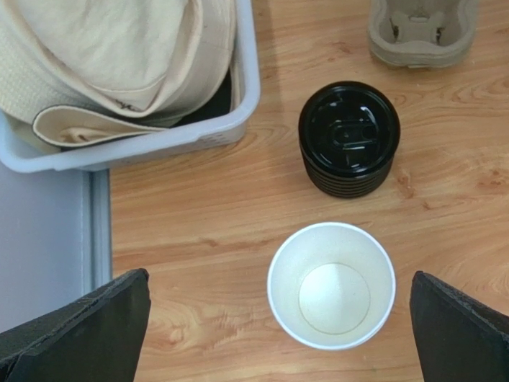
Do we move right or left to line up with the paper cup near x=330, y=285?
right
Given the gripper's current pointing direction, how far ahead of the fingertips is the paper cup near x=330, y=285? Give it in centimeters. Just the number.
14.3
